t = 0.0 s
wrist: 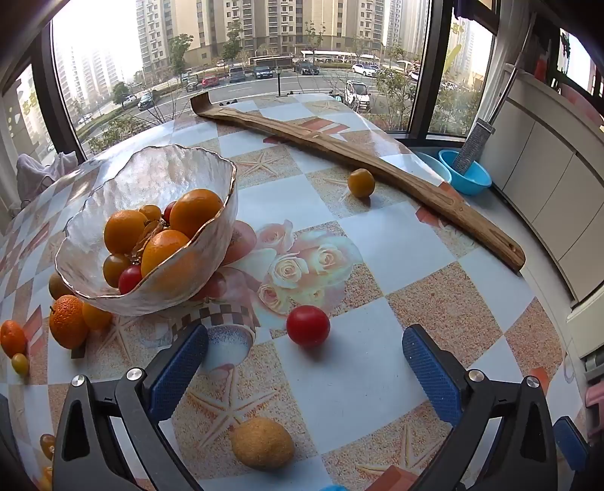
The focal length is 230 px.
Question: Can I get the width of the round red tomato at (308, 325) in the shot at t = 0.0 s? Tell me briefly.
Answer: That'd be about 2.1 cm.

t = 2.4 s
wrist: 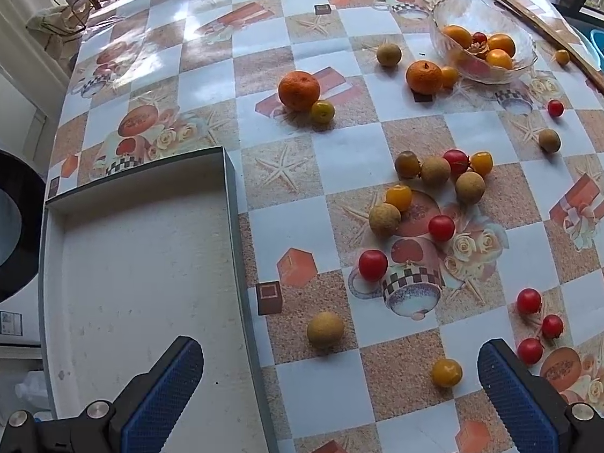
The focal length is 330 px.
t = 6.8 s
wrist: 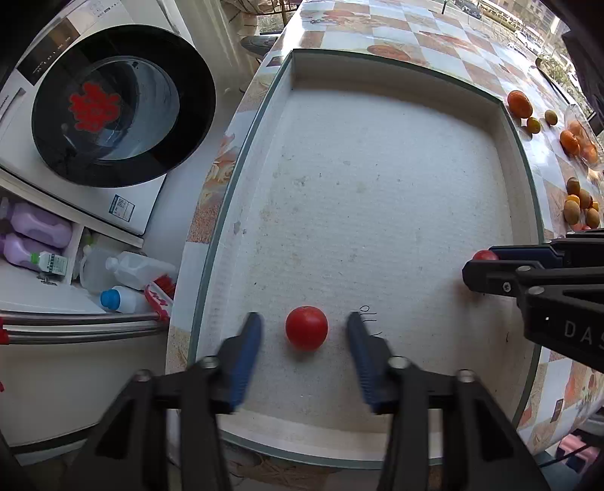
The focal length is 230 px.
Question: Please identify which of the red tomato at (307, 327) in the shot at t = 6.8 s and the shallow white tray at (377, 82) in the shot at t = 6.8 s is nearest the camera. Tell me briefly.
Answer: The red tomato is closer to the camera.

